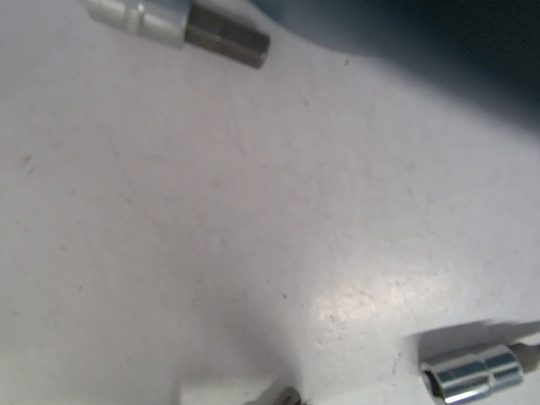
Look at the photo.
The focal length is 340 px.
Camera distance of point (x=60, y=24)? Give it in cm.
Around 6.0 centimetres
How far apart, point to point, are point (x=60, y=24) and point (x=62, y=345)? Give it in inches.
Around 2.7 inches
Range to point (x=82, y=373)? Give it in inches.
Around 3.2 inches
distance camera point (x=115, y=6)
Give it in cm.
Around 6.0 centimetres
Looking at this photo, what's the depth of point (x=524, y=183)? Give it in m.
Around 0.085 metres
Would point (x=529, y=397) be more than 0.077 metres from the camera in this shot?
Yes
